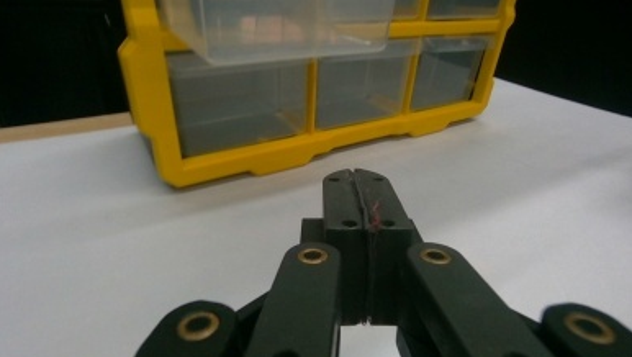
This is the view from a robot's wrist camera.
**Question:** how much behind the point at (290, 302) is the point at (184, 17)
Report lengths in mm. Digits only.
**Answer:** 132

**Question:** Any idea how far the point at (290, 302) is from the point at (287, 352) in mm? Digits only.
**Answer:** 11

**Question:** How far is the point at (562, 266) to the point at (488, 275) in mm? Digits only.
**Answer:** 56

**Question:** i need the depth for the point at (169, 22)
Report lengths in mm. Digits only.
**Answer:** 218

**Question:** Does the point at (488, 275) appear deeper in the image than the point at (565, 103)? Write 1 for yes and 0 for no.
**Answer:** 0

